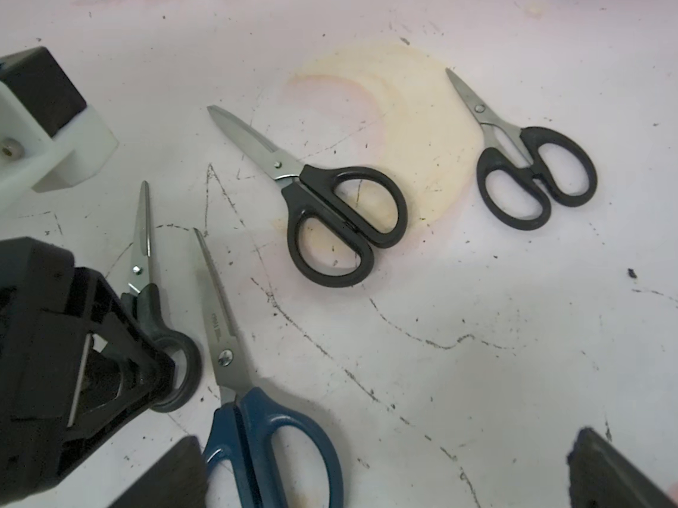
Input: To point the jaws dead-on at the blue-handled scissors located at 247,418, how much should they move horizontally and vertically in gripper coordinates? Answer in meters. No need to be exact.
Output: Left 0.06 m / down 0.07 m
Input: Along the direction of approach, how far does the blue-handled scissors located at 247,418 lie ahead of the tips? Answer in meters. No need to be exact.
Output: Approximately 0.06 m
